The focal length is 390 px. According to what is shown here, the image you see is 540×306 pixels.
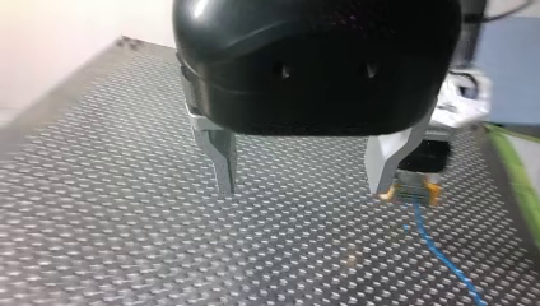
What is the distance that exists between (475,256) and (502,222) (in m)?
0.107

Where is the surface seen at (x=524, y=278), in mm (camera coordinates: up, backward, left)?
(-148, -505, -326)

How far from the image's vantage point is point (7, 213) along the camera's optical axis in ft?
1.459

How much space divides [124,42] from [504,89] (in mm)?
880

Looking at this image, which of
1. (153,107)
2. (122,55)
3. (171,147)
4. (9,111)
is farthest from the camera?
(9,111)

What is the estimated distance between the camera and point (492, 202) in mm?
626

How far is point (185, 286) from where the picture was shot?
413 millimetres

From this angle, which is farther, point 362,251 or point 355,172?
point 355,172

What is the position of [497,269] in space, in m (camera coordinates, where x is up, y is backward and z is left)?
(-0.137, -0.510, -0.293)

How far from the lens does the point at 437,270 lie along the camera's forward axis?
1.613ft

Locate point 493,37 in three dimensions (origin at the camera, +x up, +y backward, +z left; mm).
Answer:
(344, -1048, -592)

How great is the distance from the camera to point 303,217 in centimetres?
52.4

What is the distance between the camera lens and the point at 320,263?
18.52 inches

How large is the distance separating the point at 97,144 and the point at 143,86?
0.191 m

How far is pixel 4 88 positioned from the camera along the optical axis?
1604 mm

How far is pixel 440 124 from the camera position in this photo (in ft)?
1.112

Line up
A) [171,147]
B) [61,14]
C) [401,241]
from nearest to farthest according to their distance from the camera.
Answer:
[401,241] → [171,147] → [61,14]

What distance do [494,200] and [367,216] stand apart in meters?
0.239

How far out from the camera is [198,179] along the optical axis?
54.6cm

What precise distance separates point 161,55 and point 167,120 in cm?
25.0

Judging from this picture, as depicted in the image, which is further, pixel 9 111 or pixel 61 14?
pixel 9 111

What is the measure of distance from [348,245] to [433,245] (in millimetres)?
123
